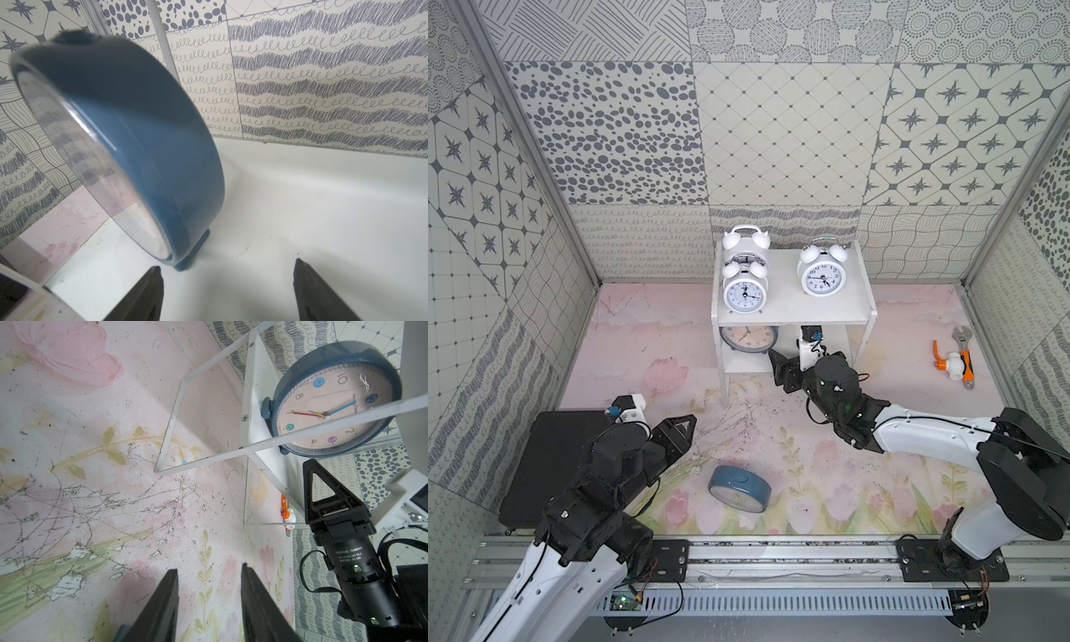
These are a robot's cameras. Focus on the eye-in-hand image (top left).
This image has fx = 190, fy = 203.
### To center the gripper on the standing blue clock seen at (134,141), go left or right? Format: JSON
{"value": "left"}

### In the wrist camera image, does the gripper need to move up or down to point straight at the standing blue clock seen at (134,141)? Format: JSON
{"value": "up"}

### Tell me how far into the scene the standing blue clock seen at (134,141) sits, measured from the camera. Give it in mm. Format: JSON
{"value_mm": 68}

